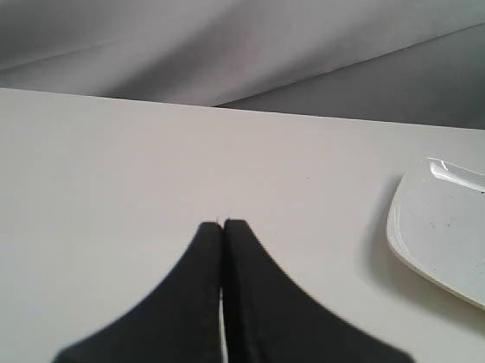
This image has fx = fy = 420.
Along the approach axis, how far is the plate at (x=446, y=231) ahead of the jaws?
1) 86mm
2) 159mm
3) 295mm
4) 546mm
3

what sideways move puts the gripper in line with the plate at (x=446, y=231)?
1) right by 237mm
2) left by 237mm
1

